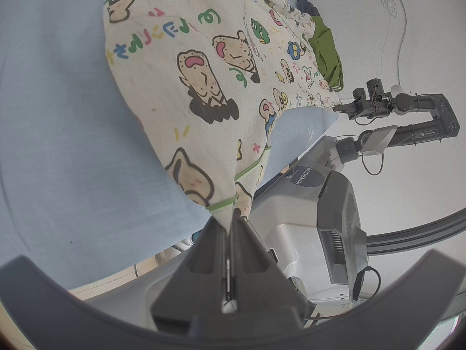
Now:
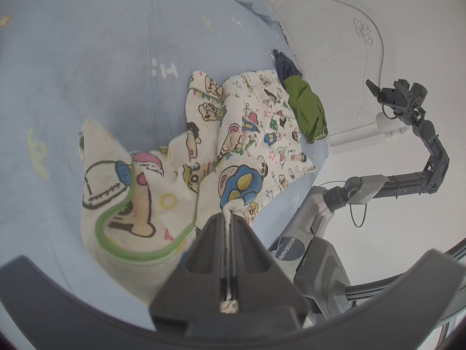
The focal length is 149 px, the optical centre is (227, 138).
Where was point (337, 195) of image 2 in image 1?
[350, 144]
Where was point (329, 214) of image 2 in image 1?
[340, 164]
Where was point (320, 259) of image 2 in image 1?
[343, 192]
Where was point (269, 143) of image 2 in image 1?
[293, 57]
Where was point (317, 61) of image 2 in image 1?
[338, 22]
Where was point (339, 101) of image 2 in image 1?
[355, 65]
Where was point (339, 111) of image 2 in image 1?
[354, 75]
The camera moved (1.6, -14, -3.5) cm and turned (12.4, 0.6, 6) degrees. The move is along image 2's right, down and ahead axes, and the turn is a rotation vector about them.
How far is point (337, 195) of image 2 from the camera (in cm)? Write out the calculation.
Match in image 1: (350, 144)
Lens distortion: too large to triangulate
Depth by eye ≈ 44.5 cm
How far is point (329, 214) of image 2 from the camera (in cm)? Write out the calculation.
Match in image 1: (340, 164)
Lens distortion: too large to triangulate
Depth by eye ≈ 44.6 cm
